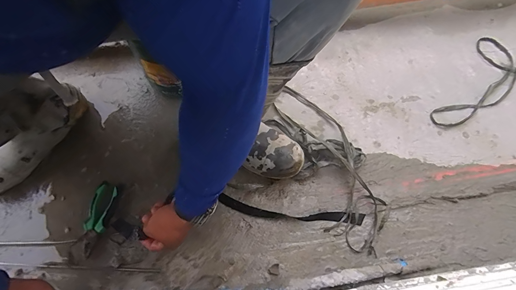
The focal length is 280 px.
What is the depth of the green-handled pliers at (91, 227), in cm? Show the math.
Edge pixels: (112, 184), (77, 263)
True span parallel to the image plane ≈ 18.5 cm
Apparent span = √((112 − 77)² + (263 − 184)²) = 86 px
Depth = focal length × true span ÷ apparent span = 280 × 18.5 ÷ 86 = 60.2 cm
